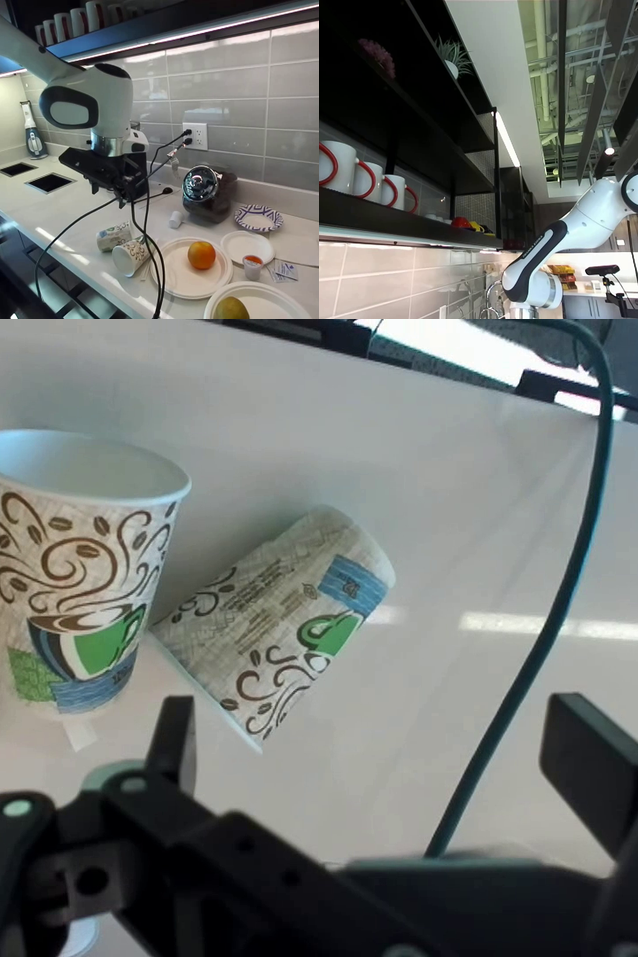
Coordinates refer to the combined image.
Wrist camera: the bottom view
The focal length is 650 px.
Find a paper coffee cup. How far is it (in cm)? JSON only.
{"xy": [80, 577], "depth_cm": 25.2}
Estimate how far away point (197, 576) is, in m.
0.358
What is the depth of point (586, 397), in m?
0.398
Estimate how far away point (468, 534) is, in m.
0.405
